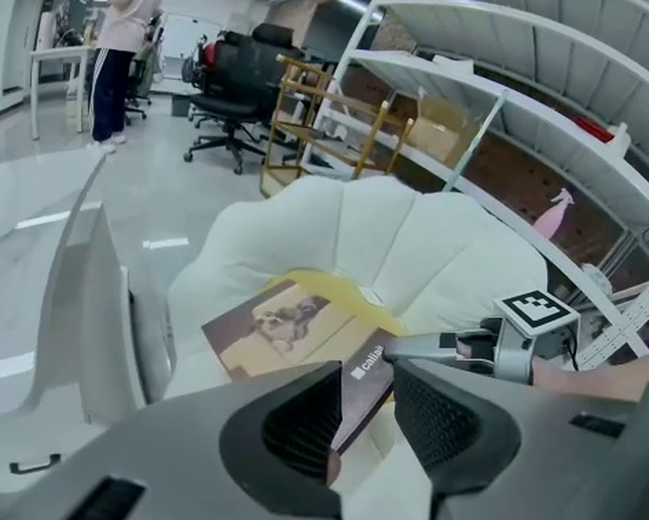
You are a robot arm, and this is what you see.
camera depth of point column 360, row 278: 55.4 centimetres.
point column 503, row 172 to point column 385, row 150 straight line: 86.2 centimetres.
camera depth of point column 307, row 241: 51.6 centimetres.
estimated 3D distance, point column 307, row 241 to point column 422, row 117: 73.6 centimetres.
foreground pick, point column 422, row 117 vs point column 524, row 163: Point column 422, row 117.
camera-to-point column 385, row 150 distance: 88.8 centimetres.
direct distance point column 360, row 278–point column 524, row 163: 133.0 centimetres.
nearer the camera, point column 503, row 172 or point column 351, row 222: Point column 351, row 222.
